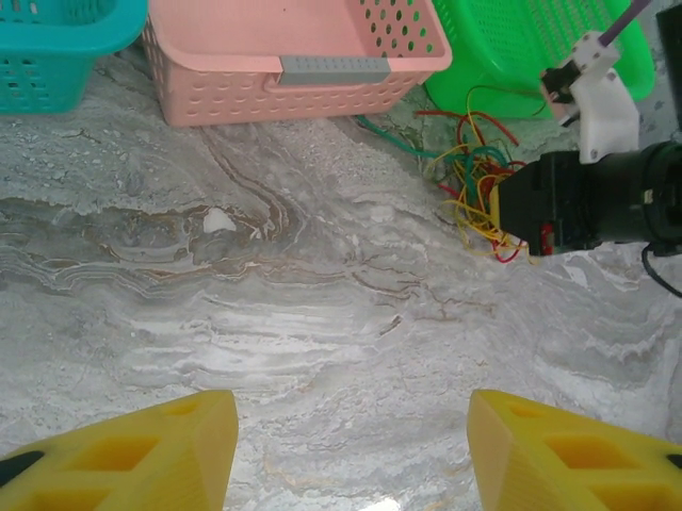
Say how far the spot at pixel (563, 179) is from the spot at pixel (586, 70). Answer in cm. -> That's roughly 7.1cm.
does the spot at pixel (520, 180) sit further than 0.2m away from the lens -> yes
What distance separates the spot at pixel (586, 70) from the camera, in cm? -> That's 25.9cm.
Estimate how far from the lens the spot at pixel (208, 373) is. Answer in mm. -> I'd say 256mm.
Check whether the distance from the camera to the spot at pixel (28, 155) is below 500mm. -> yes
